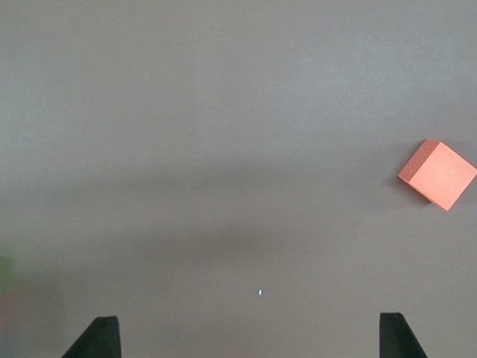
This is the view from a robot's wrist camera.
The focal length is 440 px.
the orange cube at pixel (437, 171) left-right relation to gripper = Right.
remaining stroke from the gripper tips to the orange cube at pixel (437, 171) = 36.7 cm.
